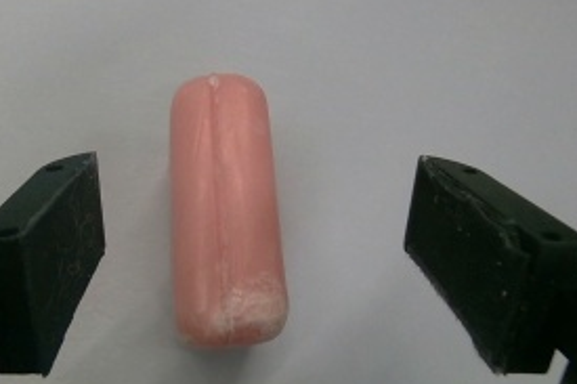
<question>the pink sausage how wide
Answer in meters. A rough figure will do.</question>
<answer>approx. 0.03 m</answer>
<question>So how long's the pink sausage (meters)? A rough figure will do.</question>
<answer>approx. 0.08 m</answer>
